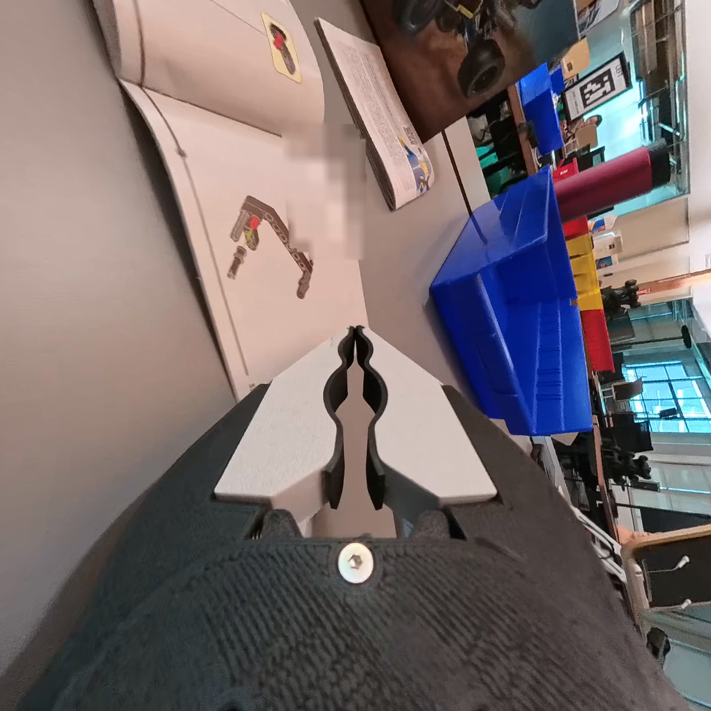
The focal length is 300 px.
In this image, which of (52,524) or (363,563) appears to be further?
(52,524)

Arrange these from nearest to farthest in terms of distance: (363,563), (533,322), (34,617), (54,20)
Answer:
1. (363,563)
2. (34,617)
3. (54,20)
4. (533,322)

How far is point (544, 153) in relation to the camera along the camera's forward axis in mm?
1482

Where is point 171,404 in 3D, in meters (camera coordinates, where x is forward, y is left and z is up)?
(0.109, 0.067, -0.018)

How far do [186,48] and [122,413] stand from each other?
14.3cm

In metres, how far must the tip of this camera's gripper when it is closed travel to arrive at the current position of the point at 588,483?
3.33

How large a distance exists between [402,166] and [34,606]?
0.32 m

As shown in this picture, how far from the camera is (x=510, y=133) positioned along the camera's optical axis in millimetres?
1317

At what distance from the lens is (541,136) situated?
139.5 cm

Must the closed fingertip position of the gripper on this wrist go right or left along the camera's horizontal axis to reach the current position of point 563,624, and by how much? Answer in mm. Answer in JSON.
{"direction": "right", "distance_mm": 30}

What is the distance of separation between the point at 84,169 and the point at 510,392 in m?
0.34

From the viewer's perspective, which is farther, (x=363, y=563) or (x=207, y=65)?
(x=207, y=65)

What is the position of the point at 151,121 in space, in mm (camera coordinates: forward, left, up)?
(108, 74, 85)

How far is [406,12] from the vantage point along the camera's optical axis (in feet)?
0.85

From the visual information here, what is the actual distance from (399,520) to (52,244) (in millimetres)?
223

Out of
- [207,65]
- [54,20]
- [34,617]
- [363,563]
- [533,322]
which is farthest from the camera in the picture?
[533,322]

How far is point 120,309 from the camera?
10.1 centimetres

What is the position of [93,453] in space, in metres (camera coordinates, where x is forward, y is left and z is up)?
(0.091, 0.080, -0.030)

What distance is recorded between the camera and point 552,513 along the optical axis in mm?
61

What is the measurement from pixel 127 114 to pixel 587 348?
6.945ft

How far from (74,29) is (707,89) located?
7.65 metres

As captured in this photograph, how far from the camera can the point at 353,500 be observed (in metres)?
0.17

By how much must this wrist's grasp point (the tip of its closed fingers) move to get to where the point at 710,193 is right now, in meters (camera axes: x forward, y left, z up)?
(4.698, -5.772, 2.626)

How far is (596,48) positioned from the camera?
3.92 metres

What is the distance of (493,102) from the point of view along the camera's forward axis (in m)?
1.28

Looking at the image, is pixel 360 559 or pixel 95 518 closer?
pixel 360 559

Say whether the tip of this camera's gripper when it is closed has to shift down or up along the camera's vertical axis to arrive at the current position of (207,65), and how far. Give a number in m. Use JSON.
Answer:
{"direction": "up", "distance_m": 0.108}
